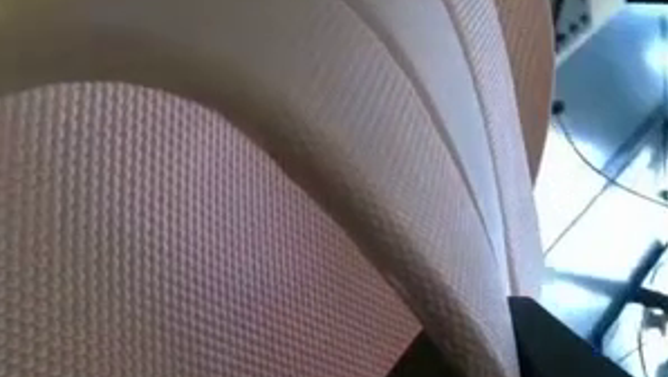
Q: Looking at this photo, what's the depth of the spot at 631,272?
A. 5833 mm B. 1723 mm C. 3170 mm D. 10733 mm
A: C
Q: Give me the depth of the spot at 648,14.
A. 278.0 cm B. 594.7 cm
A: A
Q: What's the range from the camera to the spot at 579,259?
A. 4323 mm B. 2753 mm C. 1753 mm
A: B
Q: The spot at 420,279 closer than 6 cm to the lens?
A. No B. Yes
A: A
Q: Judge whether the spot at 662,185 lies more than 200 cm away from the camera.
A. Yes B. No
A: A
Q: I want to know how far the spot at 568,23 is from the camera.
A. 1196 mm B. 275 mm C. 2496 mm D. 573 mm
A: D
